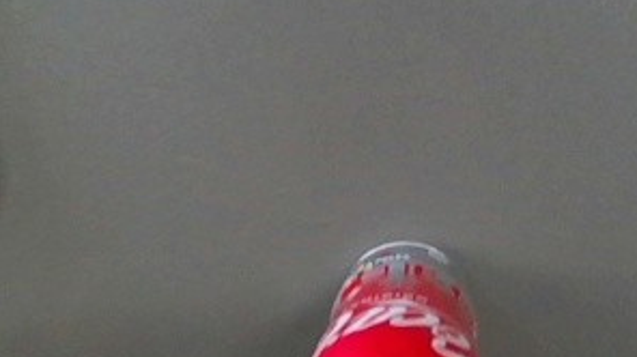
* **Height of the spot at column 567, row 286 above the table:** 0.0 cm
